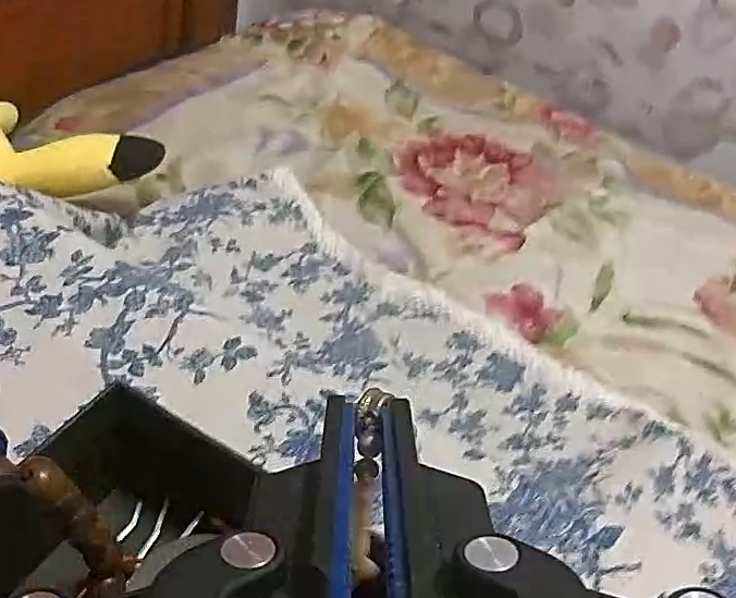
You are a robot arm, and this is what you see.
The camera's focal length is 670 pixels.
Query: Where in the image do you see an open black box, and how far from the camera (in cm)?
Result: (154, 447), 23 centimetres
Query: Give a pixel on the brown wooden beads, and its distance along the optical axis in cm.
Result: (66, 501), 15 centimetres
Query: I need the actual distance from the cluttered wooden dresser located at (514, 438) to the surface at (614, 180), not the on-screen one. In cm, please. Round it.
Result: no cluttered wooden dresser in view
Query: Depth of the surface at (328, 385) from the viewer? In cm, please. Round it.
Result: 32
